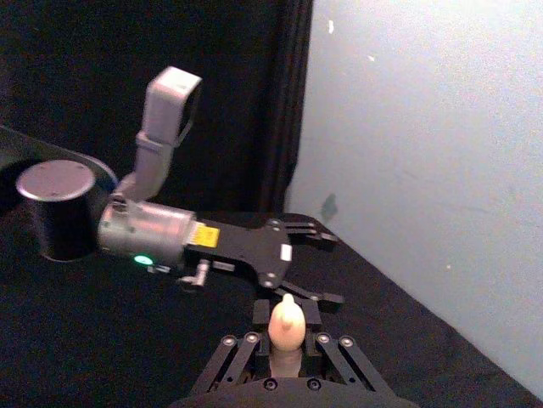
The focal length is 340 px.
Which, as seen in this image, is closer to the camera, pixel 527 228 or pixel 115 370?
pixel 115 370

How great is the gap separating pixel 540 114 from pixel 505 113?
4.0cm

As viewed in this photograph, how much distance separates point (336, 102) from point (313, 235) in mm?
494

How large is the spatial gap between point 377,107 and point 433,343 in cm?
41.7

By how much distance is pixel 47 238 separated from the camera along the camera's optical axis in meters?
0.29

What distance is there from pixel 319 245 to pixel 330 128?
48.8 cm

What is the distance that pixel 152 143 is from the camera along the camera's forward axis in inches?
9.23

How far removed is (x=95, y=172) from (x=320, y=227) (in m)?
0.55

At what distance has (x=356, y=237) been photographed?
2.254 ft

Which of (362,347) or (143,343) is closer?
(143,343)

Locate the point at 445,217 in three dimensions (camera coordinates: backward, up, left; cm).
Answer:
(-48.9, -1.9, -26.0)

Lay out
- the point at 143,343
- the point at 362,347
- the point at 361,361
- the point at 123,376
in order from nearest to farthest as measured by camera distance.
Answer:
the point at 361,361
the point at 123,376
the point at 143,343
the point at 362,347

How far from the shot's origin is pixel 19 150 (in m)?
0.31

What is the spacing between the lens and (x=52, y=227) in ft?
0.92

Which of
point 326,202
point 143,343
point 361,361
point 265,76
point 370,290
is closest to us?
point 361,361

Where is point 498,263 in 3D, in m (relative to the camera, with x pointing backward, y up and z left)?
(-0.416, -0.074, -0.288)

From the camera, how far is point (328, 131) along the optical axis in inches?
31.00

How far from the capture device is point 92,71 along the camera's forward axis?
2.465ft

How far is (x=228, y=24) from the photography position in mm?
821

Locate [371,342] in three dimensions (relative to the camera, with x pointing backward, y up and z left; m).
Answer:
(-0.417, -0.174, -0.128)

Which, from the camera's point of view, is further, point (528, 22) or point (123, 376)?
point (528, 22)

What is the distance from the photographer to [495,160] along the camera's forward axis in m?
0.42

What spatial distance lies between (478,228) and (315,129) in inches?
19.30
